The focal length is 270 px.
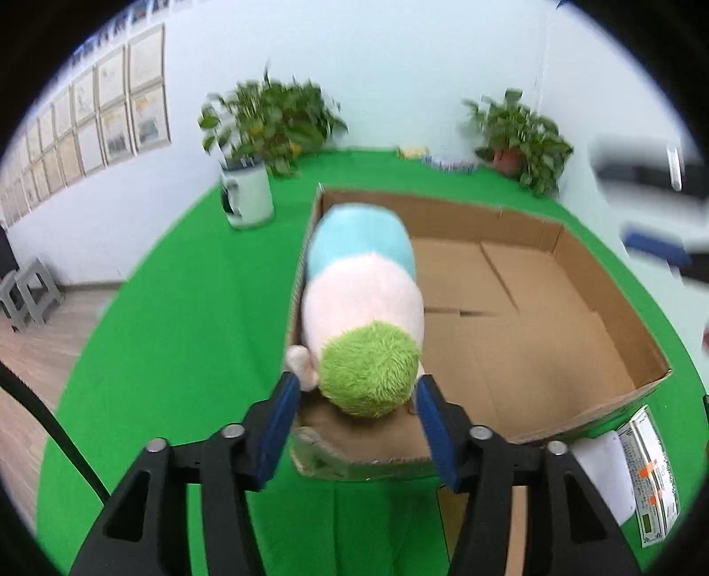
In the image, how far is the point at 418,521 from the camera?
14.8 cm

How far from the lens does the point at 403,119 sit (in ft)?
3.205

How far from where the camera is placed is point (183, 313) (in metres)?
0.288

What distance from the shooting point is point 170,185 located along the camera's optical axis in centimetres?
110.7

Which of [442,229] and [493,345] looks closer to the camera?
[493,345]

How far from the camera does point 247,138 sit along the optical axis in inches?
28.69

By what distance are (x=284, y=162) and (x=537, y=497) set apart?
939mm

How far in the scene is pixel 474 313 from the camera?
0.288m

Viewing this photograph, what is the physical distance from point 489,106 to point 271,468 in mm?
1382

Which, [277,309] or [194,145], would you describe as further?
[194,145]

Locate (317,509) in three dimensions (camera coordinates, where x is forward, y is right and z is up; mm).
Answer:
(155, -29, -144)

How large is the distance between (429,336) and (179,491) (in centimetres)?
24.4

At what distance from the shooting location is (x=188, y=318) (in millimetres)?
282

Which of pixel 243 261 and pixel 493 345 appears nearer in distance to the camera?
pixel 493 345

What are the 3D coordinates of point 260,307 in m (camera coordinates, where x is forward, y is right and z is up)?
(0.302, -0.111, 0.000)

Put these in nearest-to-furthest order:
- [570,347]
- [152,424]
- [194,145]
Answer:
1. [152,424]
2. [570,347]
3. [194,145]

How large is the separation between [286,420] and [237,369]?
0.559 ft

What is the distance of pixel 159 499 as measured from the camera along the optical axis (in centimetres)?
4.4

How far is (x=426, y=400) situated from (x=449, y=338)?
172 millimetres

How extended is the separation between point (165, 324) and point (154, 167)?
54.16 inches

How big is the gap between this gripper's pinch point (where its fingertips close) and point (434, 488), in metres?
0.121

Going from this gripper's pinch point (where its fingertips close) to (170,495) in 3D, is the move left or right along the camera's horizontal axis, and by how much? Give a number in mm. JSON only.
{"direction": "left", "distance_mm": 54}

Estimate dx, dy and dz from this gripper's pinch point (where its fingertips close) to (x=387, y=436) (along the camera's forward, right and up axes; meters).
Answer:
(0.062, 0.023, -0.064)

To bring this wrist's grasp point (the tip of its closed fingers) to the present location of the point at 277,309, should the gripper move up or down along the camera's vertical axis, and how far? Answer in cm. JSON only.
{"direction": "up", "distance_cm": 3.2}

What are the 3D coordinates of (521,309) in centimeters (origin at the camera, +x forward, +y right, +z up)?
(29.7, 20.5, -0.2)

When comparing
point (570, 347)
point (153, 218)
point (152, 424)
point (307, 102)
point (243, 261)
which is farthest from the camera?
point (153, 218)

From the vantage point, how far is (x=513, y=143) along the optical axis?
756 mm
